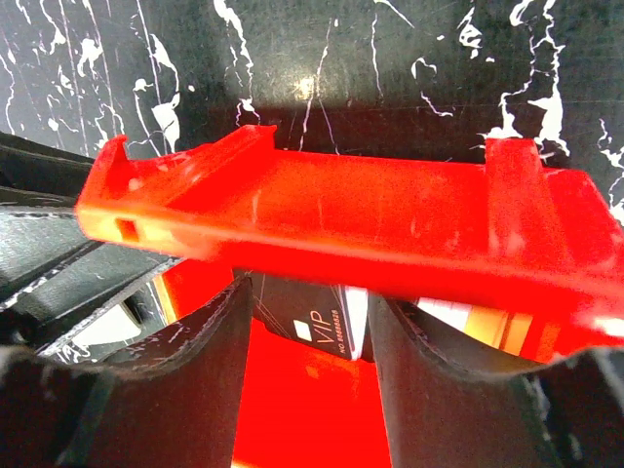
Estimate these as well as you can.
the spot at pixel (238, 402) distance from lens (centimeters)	12
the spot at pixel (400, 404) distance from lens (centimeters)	10
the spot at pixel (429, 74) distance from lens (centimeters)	13
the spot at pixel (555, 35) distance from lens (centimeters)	11
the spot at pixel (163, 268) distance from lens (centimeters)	12
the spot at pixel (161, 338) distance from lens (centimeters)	9
